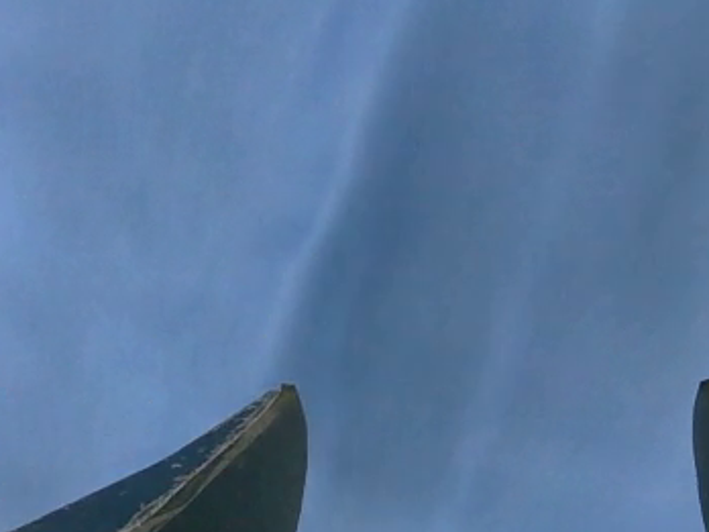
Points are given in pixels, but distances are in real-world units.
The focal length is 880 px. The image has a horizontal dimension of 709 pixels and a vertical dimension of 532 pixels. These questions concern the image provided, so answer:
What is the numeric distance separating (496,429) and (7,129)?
0.111 metres

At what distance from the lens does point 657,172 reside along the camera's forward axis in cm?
18.1

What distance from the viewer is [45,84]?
0.172m

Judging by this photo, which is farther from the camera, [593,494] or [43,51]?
[593,494]

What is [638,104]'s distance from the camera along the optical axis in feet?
0.584

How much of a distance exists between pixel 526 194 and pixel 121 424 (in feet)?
0.306

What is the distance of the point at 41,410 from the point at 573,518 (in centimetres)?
11.3

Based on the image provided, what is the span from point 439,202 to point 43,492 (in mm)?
97

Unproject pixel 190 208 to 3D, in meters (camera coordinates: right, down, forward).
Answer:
(-0.030, -0.011, 0.177)

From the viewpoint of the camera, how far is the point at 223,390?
0.183 meters

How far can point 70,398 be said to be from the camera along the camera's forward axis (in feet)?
0.595

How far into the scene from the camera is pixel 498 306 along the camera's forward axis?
183 mm

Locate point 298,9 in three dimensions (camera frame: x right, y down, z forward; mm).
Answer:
(-10, -48, 172)

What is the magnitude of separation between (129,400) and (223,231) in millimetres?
38

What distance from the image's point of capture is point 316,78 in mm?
174

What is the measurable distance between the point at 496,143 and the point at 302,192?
0.040 meters

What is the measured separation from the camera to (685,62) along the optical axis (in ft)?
0.580

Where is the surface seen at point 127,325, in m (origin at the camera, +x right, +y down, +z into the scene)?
(-0.043, 0.012, 0.180)

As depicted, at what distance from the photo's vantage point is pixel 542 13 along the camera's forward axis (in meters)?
0.174
